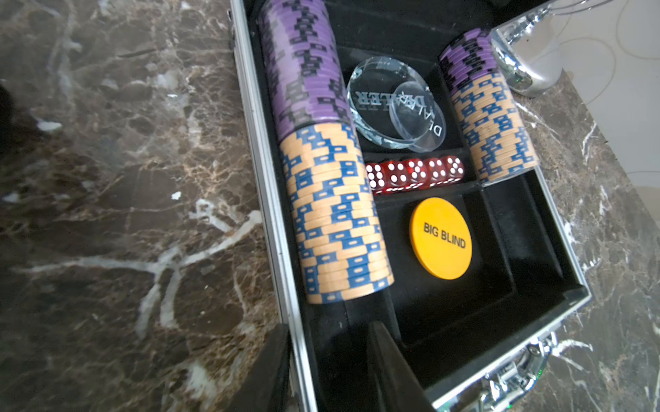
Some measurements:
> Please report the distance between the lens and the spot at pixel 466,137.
17.3 cm
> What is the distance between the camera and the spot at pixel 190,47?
13.3 cm
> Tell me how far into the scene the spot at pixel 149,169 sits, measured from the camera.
11.0 cm
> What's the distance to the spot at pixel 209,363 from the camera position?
9.9 cm
